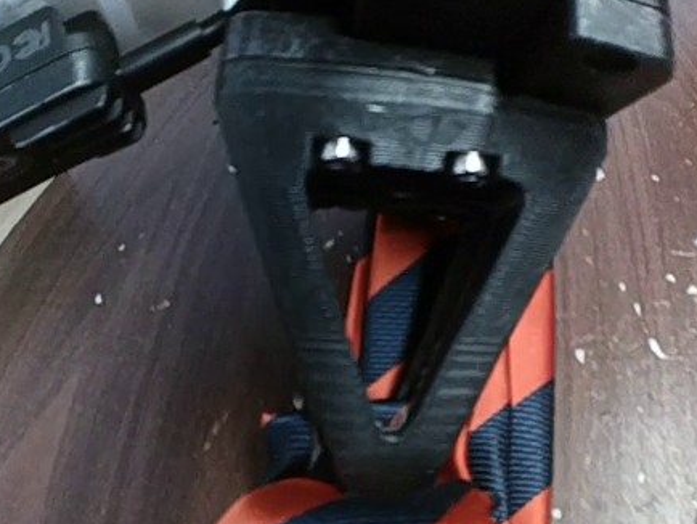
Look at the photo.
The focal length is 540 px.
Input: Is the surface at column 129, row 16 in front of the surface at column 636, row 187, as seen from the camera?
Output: yes
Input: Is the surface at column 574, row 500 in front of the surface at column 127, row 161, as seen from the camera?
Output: yes
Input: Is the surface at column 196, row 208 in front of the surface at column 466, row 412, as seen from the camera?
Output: no
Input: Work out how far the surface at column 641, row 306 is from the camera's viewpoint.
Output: 5.1 inches
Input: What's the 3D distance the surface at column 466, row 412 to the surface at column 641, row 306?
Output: 2.8 inches
